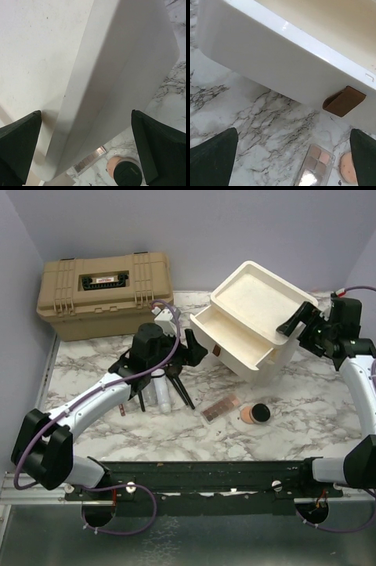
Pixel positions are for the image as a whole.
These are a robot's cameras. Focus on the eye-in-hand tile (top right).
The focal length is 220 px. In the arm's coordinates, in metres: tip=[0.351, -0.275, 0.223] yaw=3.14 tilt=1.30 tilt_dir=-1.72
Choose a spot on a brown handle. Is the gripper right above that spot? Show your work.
Brown handle: at (344, 101)
Where the gripper would land: (235, 165)
Error right in the picture ≈ 0.050 m
Error up in the picture ≈ 0.036 m
Picture right, in the arm's axes = (cos(yaw), sin(yaw)) = (cos(3.14), sin(3.14)) = (-1.000, 0.002)
Picture up, in the arm's axes = (-sin(yaw), cos(yaw)) = (-0.002, -1.000)
Move = error right * picture right + error up * picture up = 0.050 * (-1.000, 0.002) + 0.036 * (-0.002, -1.000) = (-0.050, -0.036) m
New position = tip + move = (0.351, -0.275) + (-0.050, -0.036) = (0.301, -0.311) m
Length of the move = sqrt((-0.050)^2 + (-0.036)^2) = 0.062 m
Lined up (within 0.02 m)? 0.062 >= 0.02, so no
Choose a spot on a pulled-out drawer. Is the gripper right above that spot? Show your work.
Pulled-out drawer: at (290, 60)
Where the gripper would land: (235, 165)
Error right in the picture ≈ -0.006 m (measured in the arm's xy plane; from this camera angle, the point appears right of the landing spot)
Error up in the picture ≈ 0.055 m
Picture right, in the arm's axes = (cos(yaw), sin(yaw)) = (cos(3.14), sin(3.14)) = (-1.000, 0.002)
Picture up, in the arm's axes = (-sin(yaw), cos(yaw)) = (-0.002, -1.000)
Move = error right * picture right + error up * picture up = -0.006 * (-1.000, 0.002) + 0.055 * (-0.002, -1.000) = (0.006, -0.055) m
New position = tip + move = (0.351, -0.275) + (0.006, -0.055) = (0.357, -0.330) m
Length of the move = sqrt(0.006^2 + (-0.055)^2) = 0.055 m
Lined up (within 0.02 m)? 0.055 >= 0.02, so no
